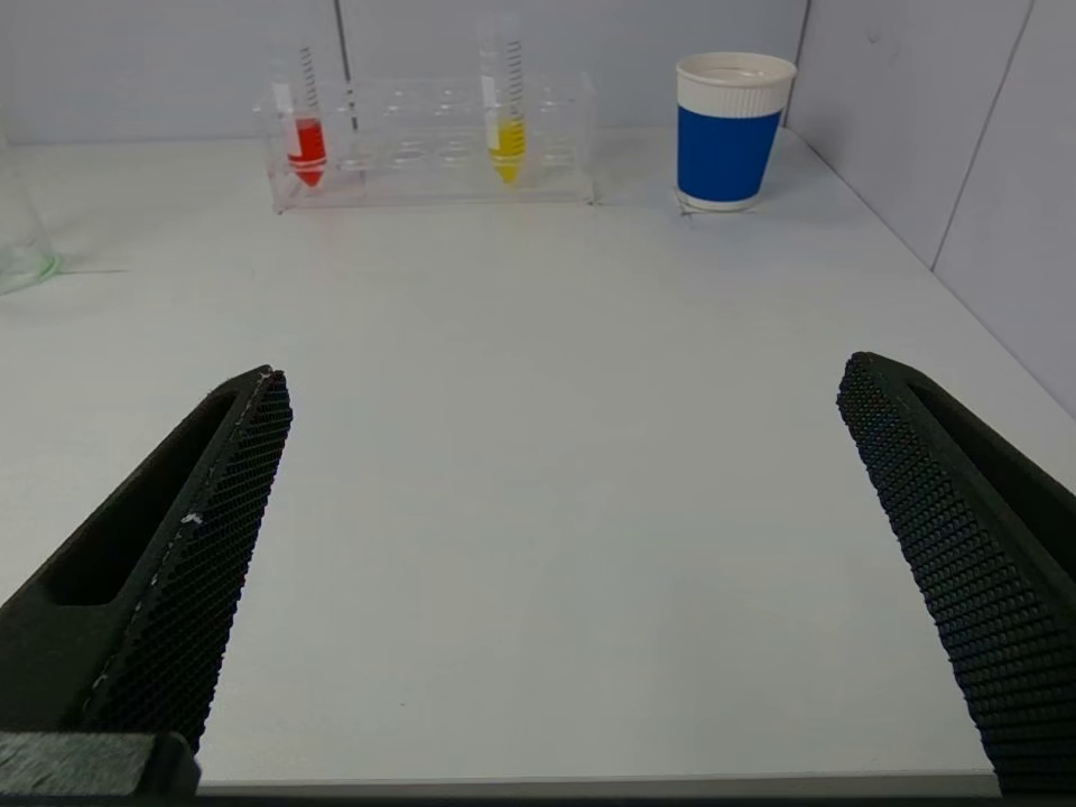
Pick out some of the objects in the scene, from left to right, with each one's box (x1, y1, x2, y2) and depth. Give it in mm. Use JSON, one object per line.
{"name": "clear test tube rack", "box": [257, 74, 595, 213], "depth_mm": 631}
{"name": "tube with red liquid", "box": [273, 44, 327, 187], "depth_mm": 512}
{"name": "tube with yellow liquid", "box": [479, 13, 527, 185], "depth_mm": 493}
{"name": "blue and white paper cup", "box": [677, 53, 797, 211], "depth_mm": 466}

